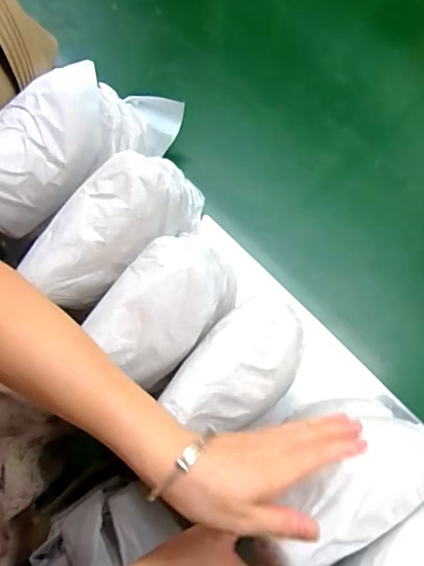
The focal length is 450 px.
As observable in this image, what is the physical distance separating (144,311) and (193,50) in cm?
52.4

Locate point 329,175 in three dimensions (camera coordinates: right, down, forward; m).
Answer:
(0.180, -0.163, 0.676)

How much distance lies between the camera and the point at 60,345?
0.34 meters

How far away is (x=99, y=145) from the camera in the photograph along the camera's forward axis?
52.5cm

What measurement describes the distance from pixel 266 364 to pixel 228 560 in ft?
0.58

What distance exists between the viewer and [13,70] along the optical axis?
24.17 inches

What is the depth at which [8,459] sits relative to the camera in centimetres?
72.4

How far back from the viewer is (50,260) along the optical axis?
438mm

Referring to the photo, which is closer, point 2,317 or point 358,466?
point 2,317

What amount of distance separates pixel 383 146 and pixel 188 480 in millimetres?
569

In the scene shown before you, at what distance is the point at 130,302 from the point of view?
436 millimetres

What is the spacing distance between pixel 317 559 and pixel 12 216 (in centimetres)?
44.4

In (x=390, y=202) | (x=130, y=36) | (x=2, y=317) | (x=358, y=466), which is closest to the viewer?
(x=2, y=317)

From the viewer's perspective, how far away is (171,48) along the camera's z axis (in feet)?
2.47

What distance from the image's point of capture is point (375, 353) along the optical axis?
0.60 metres

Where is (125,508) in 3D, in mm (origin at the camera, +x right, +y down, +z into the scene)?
(-124, 327, 656)

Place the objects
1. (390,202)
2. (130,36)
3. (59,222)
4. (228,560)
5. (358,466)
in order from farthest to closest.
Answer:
1. (130,36)
2. (390,202)
3. (59,222)
4. (358,466)
5. (228,560)

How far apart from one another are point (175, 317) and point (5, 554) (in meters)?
0.54

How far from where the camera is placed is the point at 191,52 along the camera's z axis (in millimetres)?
752

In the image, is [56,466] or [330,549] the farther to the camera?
[56,466]

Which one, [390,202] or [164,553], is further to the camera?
[390,202]

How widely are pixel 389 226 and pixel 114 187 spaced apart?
1.319ft

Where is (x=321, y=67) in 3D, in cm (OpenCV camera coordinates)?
(18.1, -35.6, 73.3)
